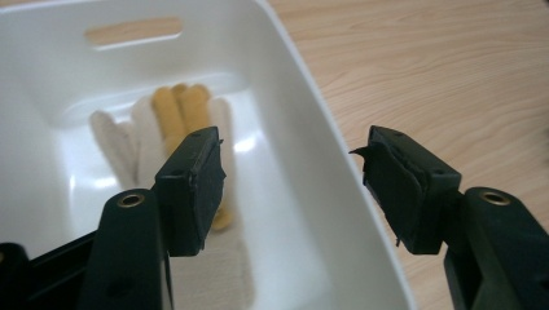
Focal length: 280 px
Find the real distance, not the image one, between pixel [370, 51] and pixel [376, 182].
11.8 in.
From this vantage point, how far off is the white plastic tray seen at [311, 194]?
10.3 in.
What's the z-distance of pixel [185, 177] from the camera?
3.0 in.
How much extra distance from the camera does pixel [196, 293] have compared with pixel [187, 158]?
5.0 in.
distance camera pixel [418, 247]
3.2 in.
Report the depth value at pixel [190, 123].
8.9 in.
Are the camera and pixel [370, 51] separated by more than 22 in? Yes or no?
No.
